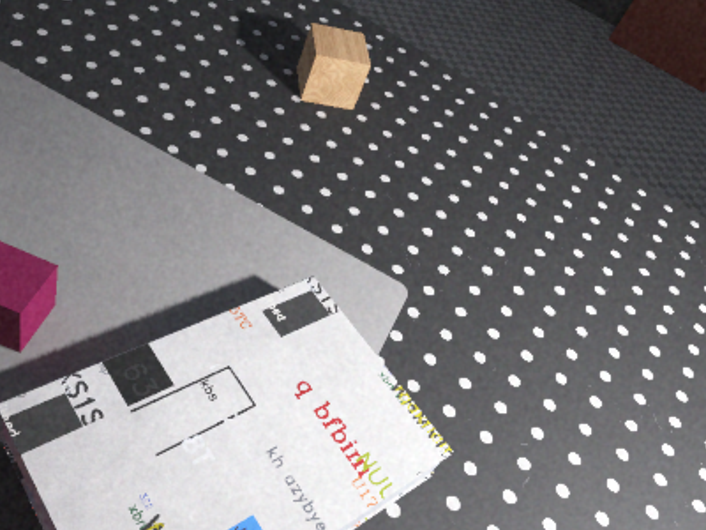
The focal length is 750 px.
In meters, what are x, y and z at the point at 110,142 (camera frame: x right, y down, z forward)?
(-0.179, -0.090, 0.536)

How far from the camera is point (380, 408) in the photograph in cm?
42.9

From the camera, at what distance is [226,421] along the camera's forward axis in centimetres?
39.2

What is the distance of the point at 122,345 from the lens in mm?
433

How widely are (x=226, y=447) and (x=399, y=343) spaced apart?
0.160 metres

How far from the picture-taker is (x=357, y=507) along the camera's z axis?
386mm

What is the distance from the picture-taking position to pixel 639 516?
47.9cm

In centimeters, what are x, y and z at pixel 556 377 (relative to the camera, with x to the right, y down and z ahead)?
(14.1, 7.7, 53.2)

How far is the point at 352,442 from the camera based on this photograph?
1.342 feet

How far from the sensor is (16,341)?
0.401m

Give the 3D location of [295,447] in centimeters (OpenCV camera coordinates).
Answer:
(-3.0, 9.6, 39.6)

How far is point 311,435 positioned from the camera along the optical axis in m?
0.404

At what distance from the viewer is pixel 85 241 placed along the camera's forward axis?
18.57 inches
